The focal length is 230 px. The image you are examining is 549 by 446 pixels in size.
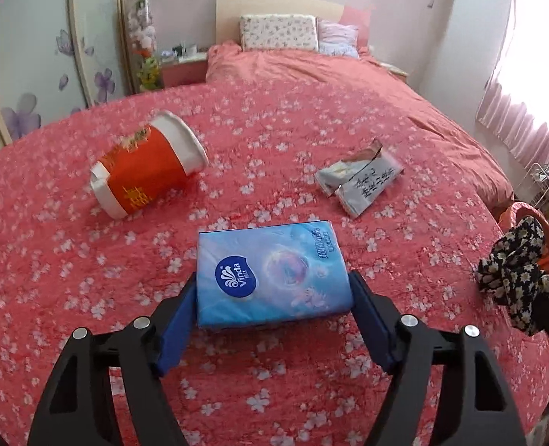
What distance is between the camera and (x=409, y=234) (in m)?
0.17

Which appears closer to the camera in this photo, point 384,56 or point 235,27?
point 235,27

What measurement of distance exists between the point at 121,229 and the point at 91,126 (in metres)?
0.24

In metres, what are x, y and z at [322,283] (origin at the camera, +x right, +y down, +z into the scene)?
(0.022, 0.028, 0.106)

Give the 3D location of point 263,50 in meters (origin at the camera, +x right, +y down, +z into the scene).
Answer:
(-0.097, -1.408, 1.538)

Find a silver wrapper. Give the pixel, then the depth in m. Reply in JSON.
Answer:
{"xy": [362, 182], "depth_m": 0.179}

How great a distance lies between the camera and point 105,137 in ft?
0.75

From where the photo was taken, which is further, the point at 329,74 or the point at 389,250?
the point at 329,74

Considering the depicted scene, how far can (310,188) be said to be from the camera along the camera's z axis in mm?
188

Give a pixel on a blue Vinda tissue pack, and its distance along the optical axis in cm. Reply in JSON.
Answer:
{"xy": [272, 273], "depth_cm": 10.8}

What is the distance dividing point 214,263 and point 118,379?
0.09m

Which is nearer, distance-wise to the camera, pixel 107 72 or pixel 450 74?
pixel 107 72

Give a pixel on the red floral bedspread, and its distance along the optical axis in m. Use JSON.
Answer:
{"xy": [240, 386], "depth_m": 0.098}

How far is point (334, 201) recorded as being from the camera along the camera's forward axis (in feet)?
0.59

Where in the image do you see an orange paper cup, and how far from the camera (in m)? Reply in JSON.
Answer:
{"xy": [145, 167], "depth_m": 0.144}

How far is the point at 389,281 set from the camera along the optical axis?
14.0cm

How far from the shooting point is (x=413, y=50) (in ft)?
6.23

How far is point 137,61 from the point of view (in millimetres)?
1475

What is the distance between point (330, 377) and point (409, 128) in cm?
33.2

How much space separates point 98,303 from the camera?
11.4 cm

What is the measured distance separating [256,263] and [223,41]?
2.22m
